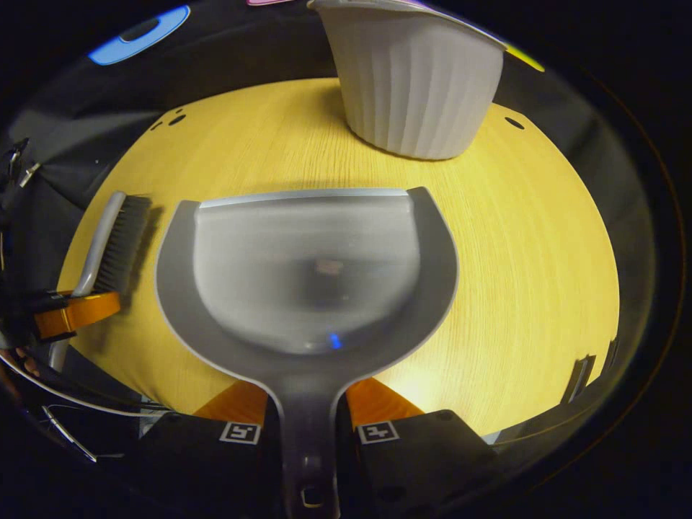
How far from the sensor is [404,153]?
0.847ft

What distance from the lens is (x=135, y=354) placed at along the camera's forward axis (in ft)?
0.582

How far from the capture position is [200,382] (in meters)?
0.171

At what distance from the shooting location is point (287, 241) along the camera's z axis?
0.608 feet

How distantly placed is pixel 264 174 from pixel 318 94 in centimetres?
27.0

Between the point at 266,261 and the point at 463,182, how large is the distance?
0.840 feet

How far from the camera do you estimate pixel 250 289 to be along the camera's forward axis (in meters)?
0.170

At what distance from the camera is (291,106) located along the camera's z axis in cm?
33.1

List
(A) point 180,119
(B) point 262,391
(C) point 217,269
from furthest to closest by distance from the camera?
(A) point 180,119 > (C) point 217,269 > (B) point 262,391

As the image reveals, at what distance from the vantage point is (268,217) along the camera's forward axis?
7.31 inches

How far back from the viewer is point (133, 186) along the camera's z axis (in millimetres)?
280

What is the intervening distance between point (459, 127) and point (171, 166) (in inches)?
17.23

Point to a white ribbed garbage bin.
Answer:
(414, 91)

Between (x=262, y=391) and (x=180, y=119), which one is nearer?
(x=262, y=391)

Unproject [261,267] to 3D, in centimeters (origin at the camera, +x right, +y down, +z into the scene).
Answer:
(-6.8, 0.7, 17.8)

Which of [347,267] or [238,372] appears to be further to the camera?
[347,267]

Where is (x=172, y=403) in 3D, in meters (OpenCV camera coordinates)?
(-0.188, 0.190, 0.157)

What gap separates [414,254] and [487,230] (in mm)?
118
